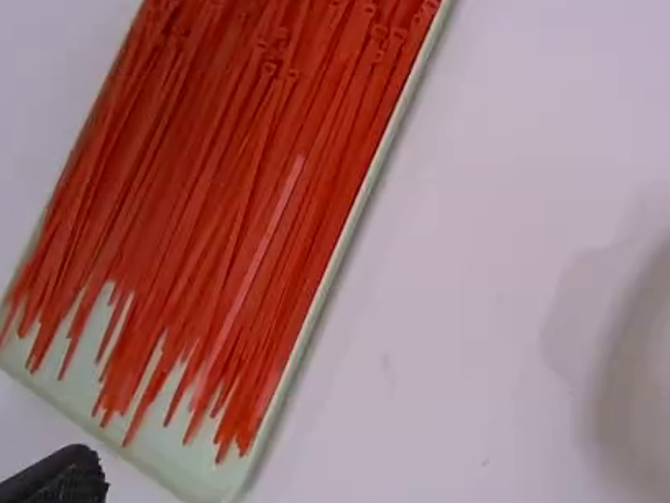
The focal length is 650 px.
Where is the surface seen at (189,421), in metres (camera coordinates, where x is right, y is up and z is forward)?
(-0.088, -0.104, 0.408)

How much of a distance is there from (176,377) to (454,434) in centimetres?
18.9

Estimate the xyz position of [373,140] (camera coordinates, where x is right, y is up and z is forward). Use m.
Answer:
(0.024, 0.067, 0.388)

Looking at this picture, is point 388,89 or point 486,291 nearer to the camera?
point 486,291

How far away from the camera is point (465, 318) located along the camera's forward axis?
34.3cm

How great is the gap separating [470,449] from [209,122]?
284 millimetres

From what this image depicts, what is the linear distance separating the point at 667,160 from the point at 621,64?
6.2 centimetres

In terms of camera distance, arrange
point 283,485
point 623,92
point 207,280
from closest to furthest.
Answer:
point 623,92, point 283,485, point 207,280

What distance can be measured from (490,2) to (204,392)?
29.7cm

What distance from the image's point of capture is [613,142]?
32.5 cm

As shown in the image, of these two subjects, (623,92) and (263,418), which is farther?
(263,418)

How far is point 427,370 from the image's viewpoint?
347 millimetres

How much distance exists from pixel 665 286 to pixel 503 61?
6.32 inches

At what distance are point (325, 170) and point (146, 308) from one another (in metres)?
0.159

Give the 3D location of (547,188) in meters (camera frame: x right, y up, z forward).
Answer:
(0.115, 0.034, 0.337)

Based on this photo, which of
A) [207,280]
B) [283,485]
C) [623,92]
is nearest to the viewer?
[623,92]

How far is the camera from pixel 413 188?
1.241 feet

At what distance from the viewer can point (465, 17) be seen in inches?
15.31

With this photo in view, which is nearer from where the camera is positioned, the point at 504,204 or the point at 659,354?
the point at 659,354

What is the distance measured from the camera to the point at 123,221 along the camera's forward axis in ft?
1.580

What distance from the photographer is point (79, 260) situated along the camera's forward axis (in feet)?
1.622

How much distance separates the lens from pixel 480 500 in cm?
31.7

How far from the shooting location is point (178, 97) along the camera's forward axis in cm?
48.4
